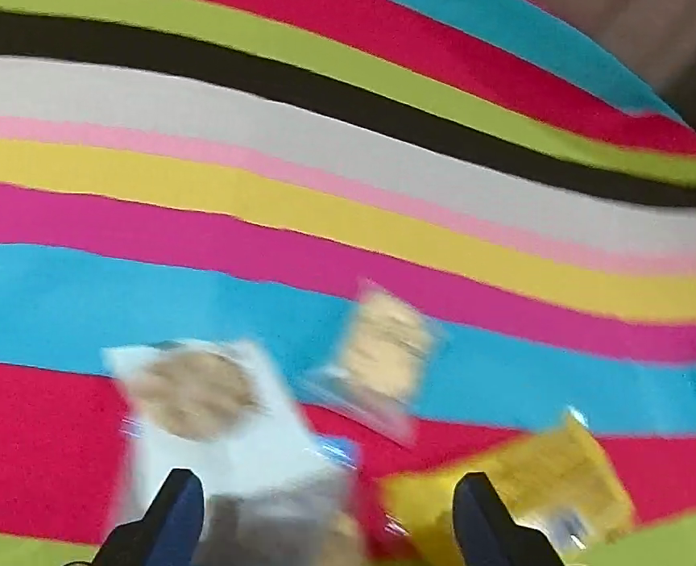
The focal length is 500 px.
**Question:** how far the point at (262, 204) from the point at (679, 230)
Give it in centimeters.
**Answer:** 41.6

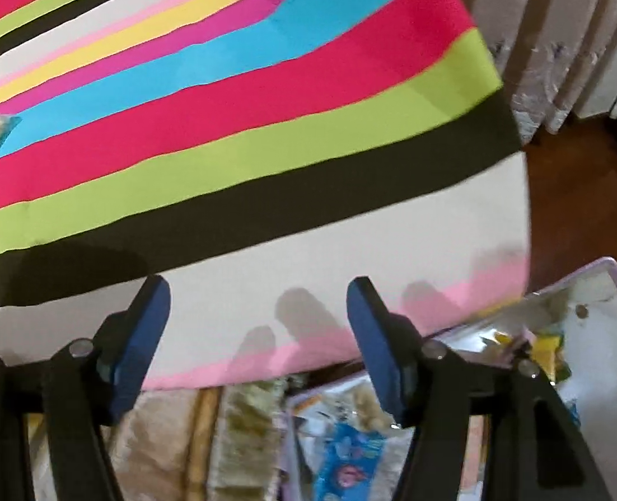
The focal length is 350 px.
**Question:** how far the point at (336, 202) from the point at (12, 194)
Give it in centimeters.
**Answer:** 26.0

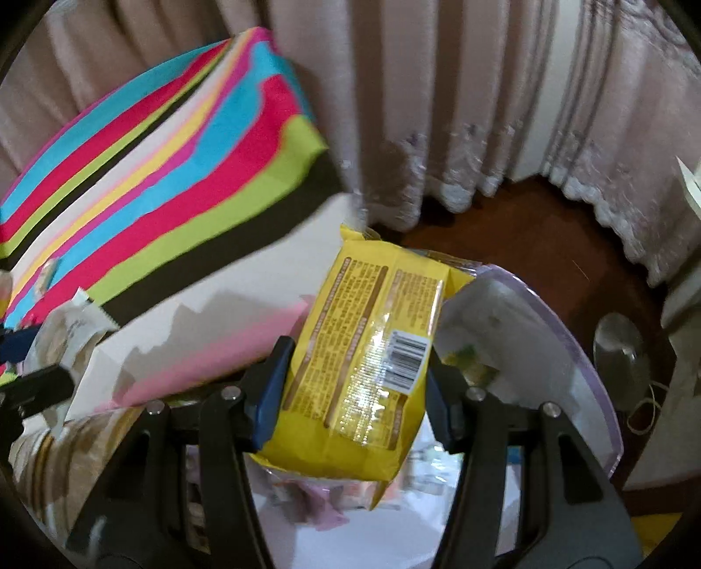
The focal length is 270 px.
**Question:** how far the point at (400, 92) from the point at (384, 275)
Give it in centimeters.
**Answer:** 58.6

